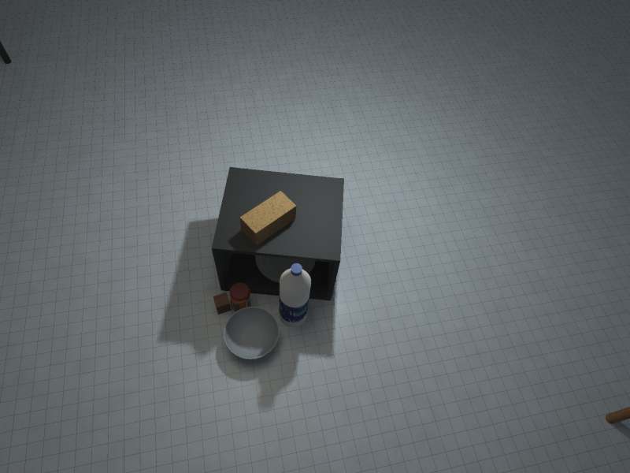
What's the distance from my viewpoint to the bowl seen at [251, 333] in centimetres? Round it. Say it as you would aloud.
one hundred forty-four centimetres

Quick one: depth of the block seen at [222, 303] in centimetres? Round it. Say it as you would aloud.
one hundred forty-three centimetres

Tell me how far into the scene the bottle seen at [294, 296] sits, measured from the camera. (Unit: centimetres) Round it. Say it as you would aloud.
one hundred twenty-six centimetres

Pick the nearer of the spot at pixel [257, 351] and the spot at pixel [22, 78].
the spot at pixel [257, 351]

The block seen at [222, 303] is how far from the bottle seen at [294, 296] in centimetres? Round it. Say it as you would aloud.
twenty-eight centimetres

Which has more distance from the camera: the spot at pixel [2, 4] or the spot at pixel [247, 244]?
the spot at pixel [2, 4]

